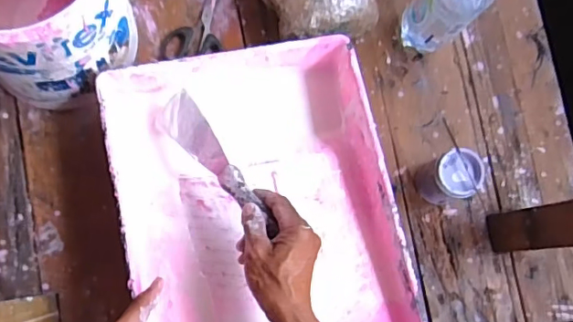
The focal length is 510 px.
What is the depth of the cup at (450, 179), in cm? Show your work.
Endpoints: (414, 176), (486, 176)
Physical size ≈ 8.5 cm
Size in pixels = 486 - 414 = 72 px
Distance = focal length · physical size / size in pixels = 510 · 8.5 / 72 = 60.2 cm
